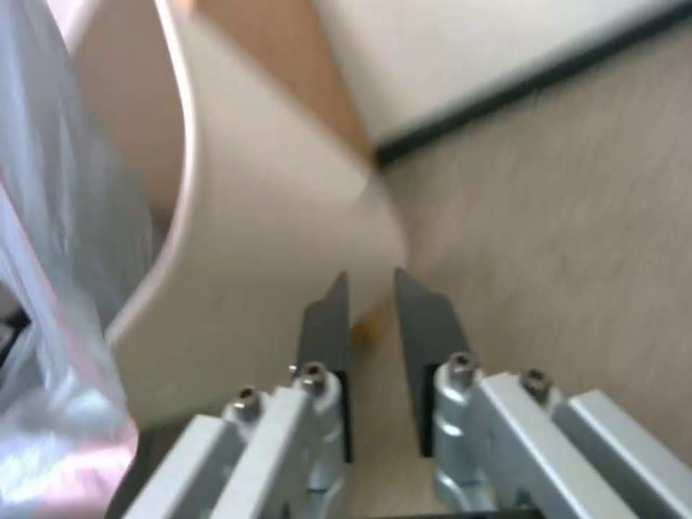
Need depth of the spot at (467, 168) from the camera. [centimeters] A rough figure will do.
69
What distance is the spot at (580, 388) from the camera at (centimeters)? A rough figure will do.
45
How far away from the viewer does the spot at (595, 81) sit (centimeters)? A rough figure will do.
64
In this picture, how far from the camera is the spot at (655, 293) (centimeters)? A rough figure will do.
46
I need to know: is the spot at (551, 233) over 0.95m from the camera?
No
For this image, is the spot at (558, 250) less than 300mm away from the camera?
No
